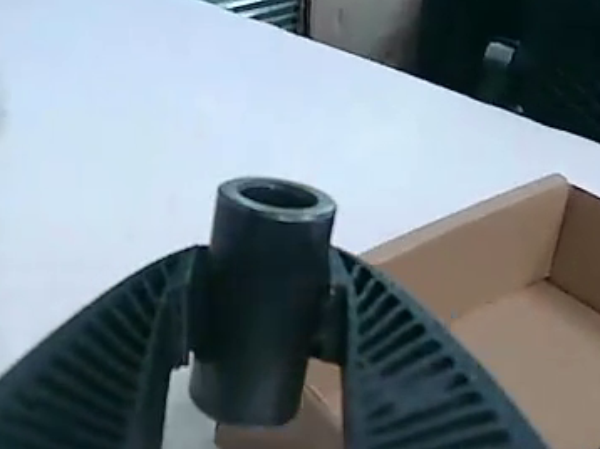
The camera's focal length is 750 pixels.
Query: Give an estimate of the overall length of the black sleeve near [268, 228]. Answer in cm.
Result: about 4.0 cm
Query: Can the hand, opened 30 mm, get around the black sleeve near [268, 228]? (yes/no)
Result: yes
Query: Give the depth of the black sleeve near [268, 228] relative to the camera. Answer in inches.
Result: about 4.5 in
